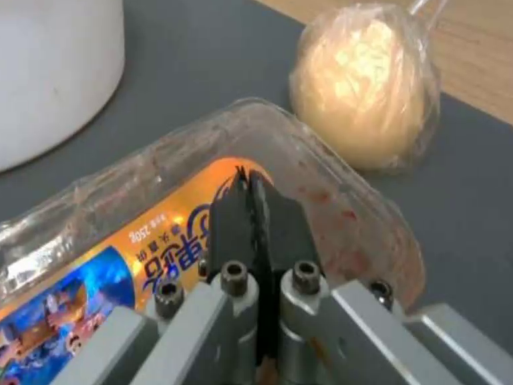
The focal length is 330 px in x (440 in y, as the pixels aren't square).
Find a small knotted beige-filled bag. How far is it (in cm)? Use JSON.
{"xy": [367, 85], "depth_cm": 17.3}
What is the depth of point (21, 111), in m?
0.191
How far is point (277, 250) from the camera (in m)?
0.103
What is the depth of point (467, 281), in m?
0.153
